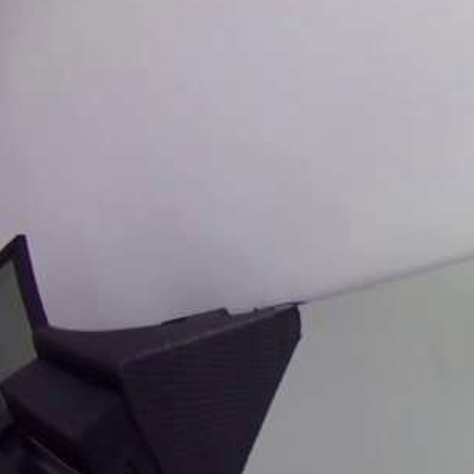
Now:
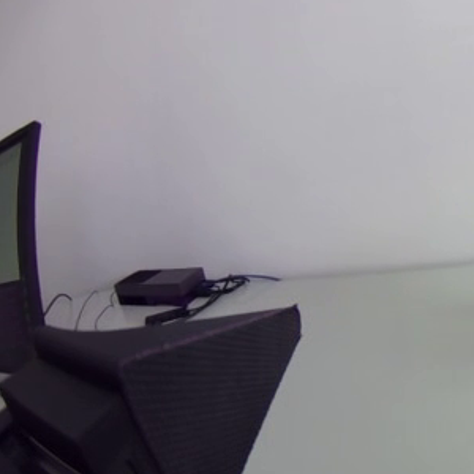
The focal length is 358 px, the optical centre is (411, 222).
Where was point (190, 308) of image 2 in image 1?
hidden
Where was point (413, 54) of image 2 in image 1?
[393, 47]
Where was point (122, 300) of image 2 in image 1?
hidden
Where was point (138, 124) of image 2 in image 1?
[123, 178]
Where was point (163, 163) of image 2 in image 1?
[159, 212]
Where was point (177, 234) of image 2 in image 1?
[192, 278]
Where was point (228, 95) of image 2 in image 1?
[207, 130]
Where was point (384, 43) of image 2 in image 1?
[360, 41]
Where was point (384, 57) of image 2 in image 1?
[363, 56]
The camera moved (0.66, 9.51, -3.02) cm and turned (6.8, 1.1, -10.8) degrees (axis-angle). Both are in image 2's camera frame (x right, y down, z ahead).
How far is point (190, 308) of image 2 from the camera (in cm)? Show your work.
Match in image 1: hidden, so can't triangulate
Depth ≈ 65.9 cm
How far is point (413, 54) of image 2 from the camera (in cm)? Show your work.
Match in image 1: (393, 47)
Lens distortion: too large to triangulate
Depth ≈ 72.0 cm
